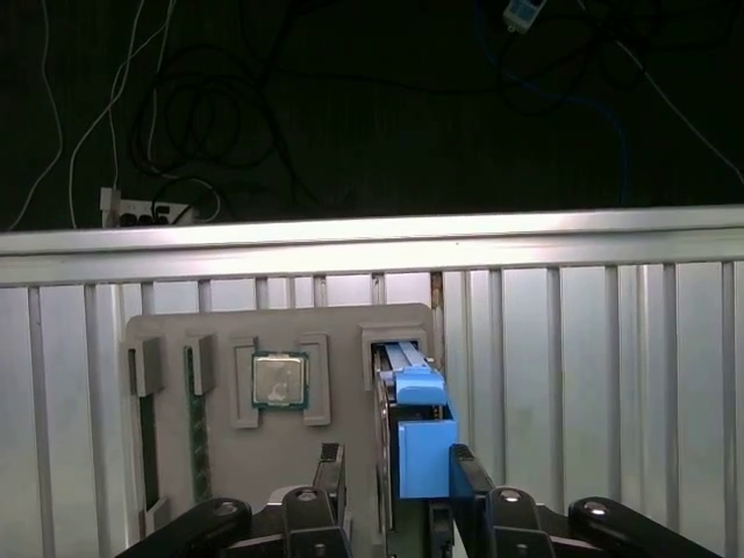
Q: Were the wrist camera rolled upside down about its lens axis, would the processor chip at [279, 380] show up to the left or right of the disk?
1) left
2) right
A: 2
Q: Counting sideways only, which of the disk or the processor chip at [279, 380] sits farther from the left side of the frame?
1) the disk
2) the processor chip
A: 1
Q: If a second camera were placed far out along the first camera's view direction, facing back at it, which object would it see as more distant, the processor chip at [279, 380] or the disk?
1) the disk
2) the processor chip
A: 1
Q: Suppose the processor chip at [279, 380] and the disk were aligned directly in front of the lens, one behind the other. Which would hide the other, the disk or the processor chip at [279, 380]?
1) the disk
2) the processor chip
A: 1
